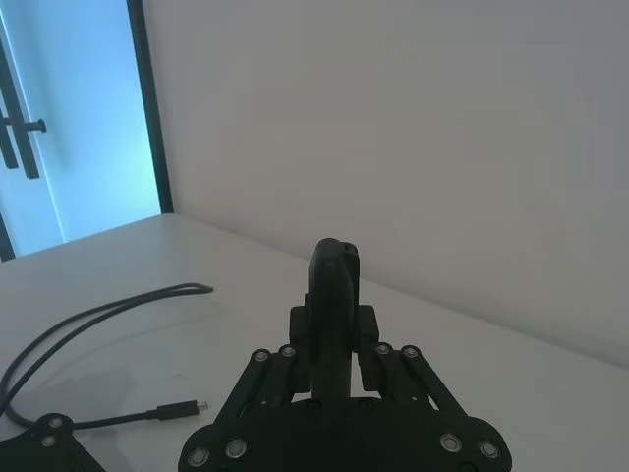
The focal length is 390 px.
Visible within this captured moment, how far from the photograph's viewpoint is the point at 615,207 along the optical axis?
0.281m

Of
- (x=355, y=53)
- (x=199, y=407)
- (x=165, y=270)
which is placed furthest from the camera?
(x=165, y=270)

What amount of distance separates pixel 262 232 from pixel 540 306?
0.354 metres

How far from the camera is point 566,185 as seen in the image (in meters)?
0.296

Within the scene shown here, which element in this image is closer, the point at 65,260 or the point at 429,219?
the point at 429,219

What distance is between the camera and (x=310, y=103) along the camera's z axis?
42.7 centimetres

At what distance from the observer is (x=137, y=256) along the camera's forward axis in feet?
1.506

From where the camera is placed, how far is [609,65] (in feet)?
0.848

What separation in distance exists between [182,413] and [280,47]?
377 mm

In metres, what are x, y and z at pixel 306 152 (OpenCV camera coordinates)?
(-0.007, -0.098, 0.455)

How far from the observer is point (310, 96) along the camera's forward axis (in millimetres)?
424

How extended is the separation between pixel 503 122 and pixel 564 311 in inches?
6.52

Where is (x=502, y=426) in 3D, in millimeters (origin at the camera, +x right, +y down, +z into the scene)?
(107, 107, 216)

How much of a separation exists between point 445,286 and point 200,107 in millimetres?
417

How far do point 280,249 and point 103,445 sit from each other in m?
0.334

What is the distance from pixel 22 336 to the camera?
331 millimetres

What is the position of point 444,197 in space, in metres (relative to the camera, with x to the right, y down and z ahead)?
(0.124, -0.037, 0.363)

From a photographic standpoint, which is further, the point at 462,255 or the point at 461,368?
the point at 462,255

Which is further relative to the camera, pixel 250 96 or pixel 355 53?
pixel 250 96

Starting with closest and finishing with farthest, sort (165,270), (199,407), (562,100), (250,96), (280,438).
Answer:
(280,438)
(199,407)
(562,100)
(165,270)
(250,96)

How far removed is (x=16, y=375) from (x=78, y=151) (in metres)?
0.743

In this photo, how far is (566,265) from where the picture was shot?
314 mm

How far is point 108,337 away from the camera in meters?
0.320
